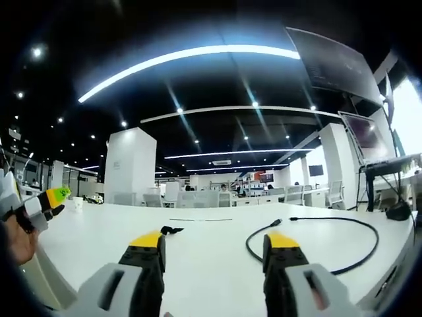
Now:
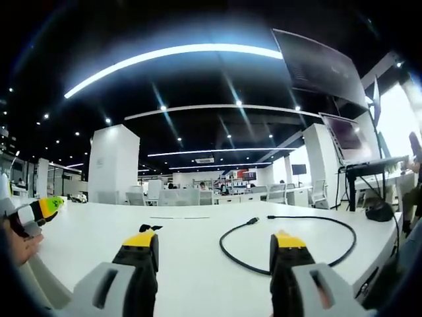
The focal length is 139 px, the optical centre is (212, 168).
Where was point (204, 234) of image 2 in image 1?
[228, 236]
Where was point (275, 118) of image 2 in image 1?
[292, 119]
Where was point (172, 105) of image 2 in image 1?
[188, 107]
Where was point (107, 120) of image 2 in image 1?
[123, 123]
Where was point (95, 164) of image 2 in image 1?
[111, 166]
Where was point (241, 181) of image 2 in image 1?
[258, 183]
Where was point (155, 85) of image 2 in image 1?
[171, 88]
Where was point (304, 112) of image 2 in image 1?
[319, 112]
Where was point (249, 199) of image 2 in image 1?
[267, 201]
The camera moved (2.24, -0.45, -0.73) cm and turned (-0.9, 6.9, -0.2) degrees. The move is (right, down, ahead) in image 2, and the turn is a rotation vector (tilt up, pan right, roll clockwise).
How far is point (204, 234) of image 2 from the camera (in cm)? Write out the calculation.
Match in image 1: (228, 236)
Lens distortion: too large to triangulate
Depth ≈ 35.5 cm
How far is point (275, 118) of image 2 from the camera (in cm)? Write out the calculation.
Match in image 1: (292, 119)
Lens distortion: too large to triangulate
Depth ≈ 379.0 cm
